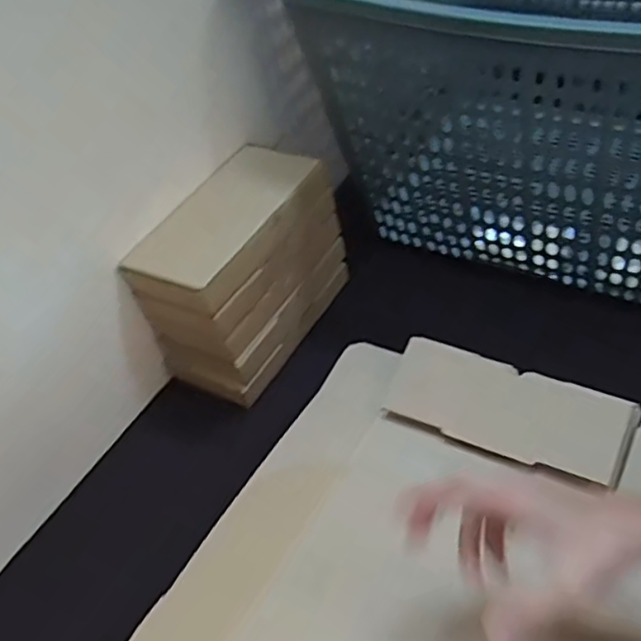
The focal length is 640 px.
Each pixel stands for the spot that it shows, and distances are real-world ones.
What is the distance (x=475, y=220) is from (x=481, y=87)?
0.145 meters

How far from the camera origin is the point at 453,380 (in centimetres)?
56.0

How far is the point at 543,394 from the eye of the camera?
20.88 inches

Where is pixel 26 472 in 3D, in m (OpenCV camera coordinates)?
(-0.290, 0.153, 0.710)

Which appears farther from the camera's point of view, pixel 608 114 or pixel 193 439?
pixel 193 439

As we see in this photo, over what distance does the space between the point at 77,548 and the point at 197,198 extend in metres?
0.374

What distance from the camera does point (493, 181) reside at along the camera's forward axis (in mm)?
597

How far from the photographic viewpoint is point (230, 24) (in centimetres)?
69.3

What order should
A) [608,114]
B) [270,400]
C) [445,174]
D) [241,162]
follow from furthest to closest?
[270,400], [241,162], [445,174], [608,114]

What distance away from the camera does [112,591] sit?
684 mm

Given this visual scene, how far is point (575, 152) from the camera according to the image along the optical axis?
522mm

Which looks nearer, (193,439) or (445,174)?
(445,174)

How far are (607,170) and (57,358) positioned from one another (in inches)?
23.16

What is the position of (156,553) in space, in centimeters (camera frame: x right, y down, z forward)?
(-16.4, 24.1, 70.8)

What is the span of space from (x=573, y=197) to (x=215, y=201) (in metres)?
0.369

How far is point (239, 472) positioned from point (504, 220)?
15.92 inches

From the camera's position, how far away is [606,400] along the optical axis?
0.513 meters

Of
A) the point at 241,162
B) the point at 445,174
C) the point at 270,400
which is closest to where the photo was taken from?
the point at 445,174

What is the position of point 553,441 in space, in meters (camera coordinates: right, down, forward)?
(0.194, 0.099, 0.509)

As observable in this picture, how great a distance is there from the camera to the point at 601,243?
588 millimetres

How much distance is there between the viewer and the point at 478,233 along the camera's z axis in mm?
676

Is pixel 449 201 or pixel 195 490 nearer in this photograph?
pixel 449 201

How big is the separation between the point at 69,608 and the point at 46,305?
307mm
